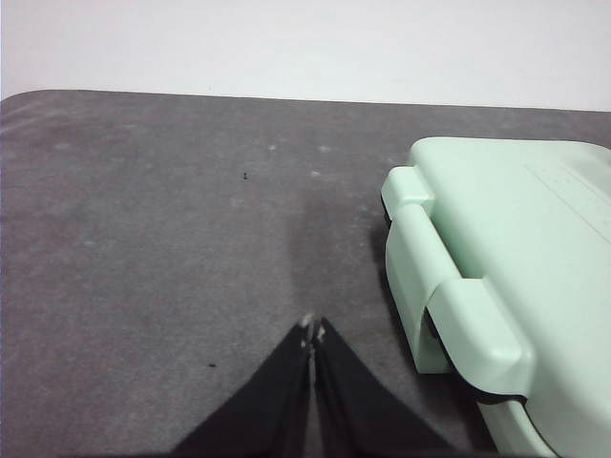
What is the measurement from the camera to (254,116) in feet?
1.979

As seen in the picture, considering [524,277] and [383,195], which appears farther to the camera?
[383,195]

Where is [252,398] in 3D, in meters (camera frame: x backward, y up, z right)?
(-0.080, -0.031, -0.011)

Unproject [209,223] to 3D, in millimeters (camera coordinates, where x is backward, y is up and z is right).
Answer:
(-369, 5, -88)

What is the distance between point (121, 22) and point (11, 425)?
551 mm

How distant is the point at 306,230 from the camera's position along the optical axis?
37.2cm

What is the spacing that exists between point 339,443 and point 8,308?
0.905 feet

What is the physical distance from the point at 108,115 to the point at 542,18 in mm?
641

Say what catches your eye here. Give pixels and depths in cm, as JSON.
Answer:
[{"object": "griddle cover", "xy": [516, 248], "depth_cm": 21.5}]

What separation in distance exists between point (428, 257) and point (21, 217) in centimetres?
32.7

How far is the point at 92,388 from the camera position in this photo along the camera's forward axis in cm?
23.1

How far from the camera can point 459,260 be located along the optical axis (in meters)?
0.231

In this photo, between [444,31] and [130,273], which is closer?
[130,273]

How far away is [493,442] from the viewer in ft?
0.721

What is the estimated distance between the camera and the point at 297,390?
0.090 m

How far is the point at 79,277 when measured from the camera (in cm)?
30.3

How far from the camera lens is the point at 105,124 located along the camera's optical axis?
53.8cm

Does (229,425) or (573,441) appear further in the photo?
(573,441)
